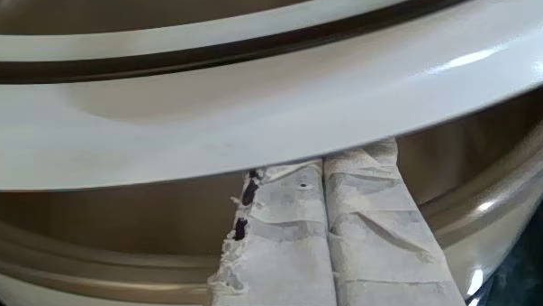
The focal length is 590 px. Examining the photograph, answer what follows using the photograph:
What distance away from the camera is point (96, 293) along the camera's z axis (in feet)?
0.520

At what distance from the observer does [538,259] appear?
28.1 centimetres

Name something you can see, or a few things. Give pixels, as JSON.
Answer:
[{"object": "lid", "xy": [229, 108]}]

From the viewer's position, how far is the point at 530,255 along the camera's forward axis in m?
0.282

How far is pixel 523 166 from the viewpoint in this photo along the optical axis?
0.177 meters
